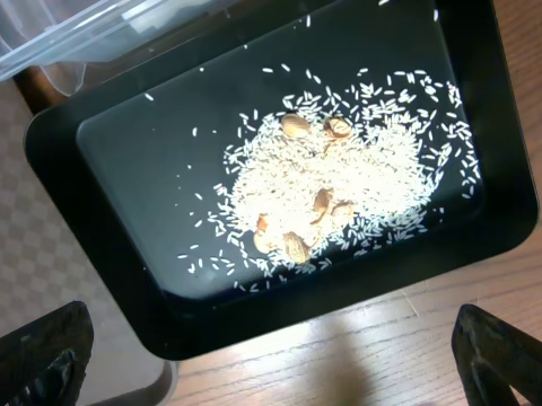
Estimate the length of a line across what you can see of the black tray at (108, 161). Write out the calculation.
True size: about 26.9 cm
Opposite edges: (74, 232), (510, 87)
Size in the image = sqrt((510 - 74)^2 + (232 - 87)^2) = 459 px
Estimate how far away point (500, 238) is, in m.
0.231
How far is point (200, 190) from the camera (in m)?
0.258
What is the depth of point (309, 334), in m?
0.298
